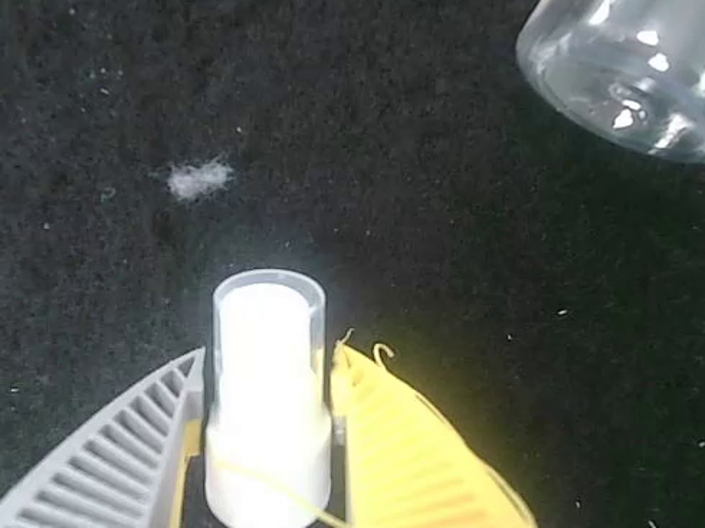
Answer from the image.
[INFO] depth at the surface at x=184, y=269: 13.7 cm.
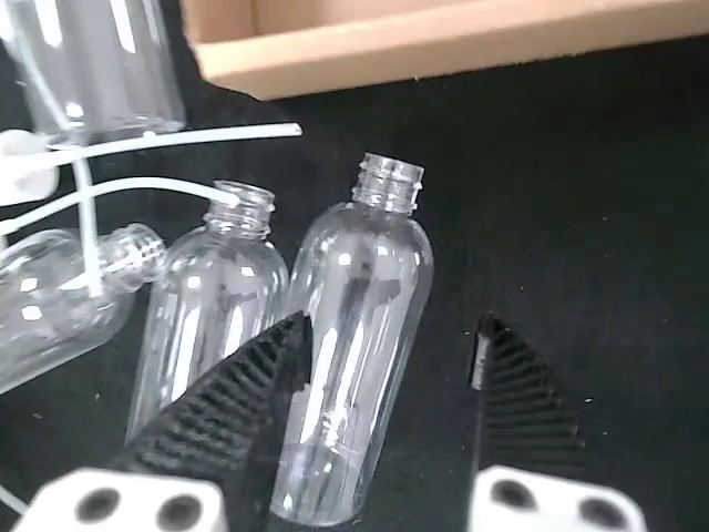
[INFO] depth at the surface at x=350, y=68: 12.9 cm.
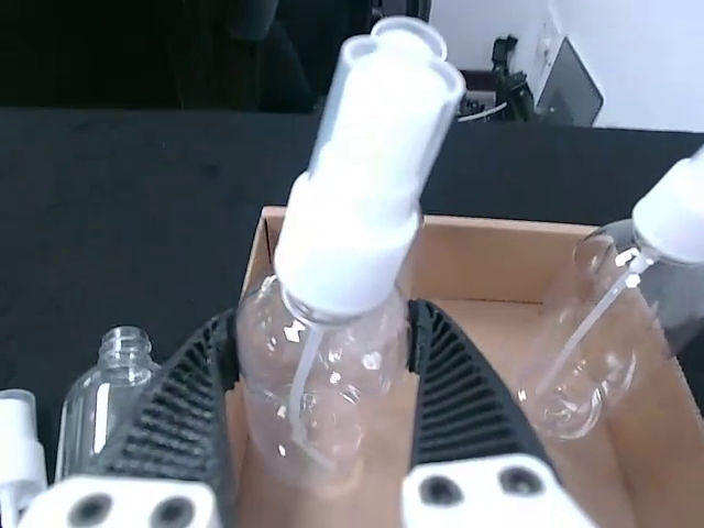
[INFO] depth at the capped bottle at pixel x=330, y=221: 9.6 cm.
